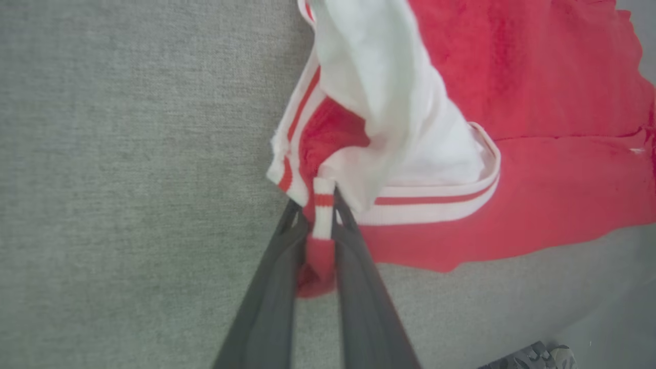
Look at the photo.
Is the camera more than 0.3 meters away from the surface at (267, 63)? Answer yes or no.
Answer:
no
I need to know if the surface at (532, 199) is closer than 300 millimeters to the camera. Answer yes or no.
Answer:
yes
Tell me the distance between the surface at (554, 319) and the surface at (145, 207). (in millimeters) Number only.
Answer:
313
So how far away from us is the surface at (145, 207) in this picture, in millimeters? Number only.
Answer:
110
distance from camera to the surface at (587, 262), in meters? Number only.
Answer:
0.221
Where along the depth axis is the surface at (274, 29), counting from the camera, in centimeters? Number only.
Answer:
13.6
